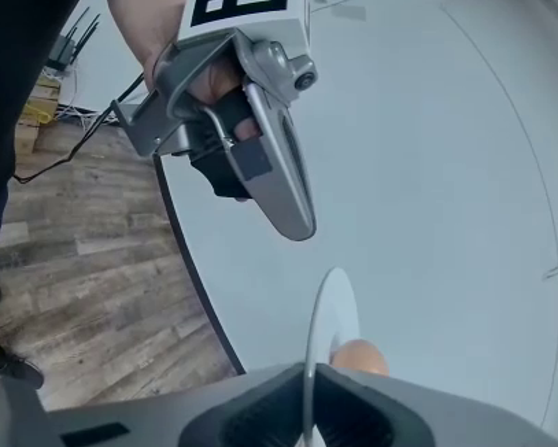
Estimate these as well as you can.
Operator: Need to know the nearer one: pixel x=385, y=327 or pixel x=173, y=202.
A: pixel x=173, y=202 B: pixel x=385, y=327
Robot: B
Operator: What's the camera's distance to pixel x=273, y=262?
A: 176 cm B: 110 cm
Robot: B
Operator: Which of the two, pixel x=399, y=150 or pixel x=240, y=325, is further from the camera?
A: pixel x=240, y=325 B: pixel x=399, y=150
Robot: A
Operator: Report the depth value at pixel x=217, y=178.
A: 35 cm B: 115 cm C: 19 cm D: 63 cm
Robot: C
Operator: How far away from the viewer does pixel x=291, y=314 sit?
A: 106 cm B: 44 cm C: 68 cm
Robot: A
